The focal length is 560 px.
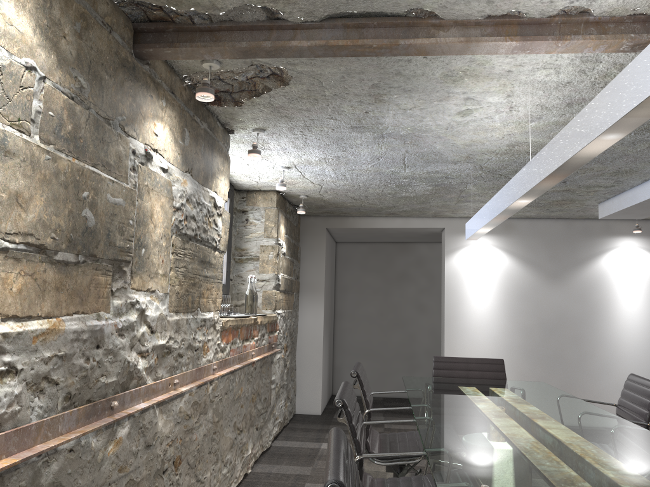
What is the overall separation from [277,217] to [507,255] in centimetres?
263

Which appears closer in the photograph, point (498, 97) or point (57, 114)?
point (57, 114)

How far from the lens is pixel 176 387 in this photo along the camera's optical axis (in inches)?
94.1

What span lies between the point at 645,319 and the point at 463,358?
3.06 meters

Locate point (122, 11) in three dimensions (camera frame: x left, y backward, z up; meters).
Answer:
(0.70, -1.94, 0.80)

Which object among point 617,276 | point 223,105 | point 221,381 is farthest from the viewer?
point 617,276

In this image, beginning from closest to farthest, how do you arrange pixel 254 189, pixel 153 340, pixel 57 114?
pixel 57 114 → pixel 153 340 → pixel 254 189

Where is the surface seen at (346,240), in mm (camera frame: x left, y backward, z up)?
(-276, -7311, 45)

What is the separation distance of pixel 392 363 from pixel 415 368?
30 cm

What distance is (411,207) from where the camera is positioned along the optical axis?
5576 millimetres

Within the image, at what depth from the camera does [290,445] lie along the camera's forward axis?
15.3 ft

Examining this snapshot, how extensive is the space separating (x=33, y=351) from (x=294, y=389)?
15.4 ft

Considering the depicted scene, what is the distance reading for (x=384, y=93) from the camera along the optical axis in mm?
2617

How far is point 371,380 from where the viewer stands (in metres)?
7.32

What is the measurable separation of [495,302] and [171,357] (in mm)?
4312

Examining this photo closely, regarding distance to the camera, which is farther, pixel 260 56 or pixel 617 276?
pixel 617 276

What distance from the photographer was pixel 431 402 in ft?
8.96

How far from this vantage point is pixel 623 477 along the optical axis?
5.15 ft

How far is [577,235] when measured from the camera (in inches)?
234

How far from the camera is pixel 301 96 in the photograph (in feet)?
8.78

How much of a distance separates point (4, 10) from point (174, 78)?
1094mm

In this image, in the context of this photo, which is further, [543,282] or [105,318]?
[543,282]

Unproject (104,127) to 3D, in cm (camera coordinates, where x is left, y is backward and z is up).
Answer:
(71, -181, 37)
